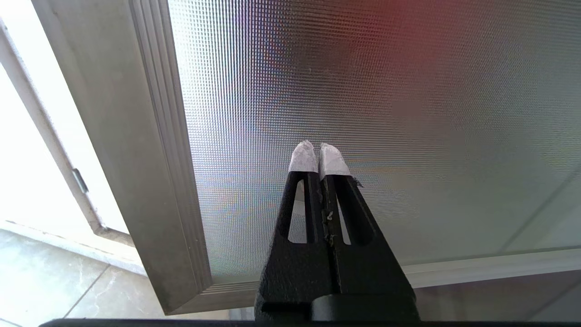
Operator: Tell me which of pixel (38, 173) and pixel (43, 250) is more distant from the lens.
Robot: pixel (43, 250)
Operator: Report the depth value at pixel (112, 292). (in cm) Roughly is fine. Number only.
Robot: 112
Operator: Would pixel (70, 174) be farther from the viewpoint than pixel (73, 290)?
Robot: No.
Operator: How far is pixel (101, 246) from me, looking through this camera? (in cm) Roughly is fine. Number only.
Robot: 115
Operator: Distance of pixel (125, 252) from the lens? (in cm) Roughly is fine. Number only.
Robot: 112
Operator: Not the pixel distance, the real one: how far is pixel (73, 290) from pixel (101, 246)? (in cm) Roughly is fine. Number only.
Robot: 18
